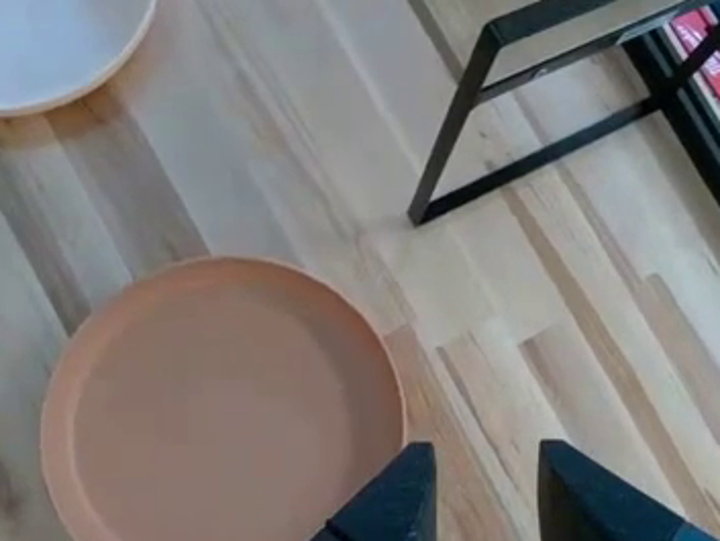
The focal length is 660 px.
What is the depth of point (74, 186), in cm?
37.2
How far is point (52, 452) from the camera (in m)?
0.335
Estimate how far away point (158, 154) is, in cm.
38.6
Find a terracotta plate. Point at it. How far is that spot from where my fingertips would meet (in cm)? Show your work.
Where the fingertips would meet: pixel (493, 470), depth ~ 10.9 cm
Terracotta plate: pixel (223, 429), depth ~ 36.7 cm
Forward = object depth - fingertip depth = 36.7 - 10.9 = 25.8 cm
Right of the fingertips ~ -12.5 cm
Down from the fingertips ~ 2.2 cm
Total distance = sqrt(forward**2 + right**2 + down**2) = sqrt(25.8**2 + (-12.5)**2 + 2.2**2) = 28.8 cm
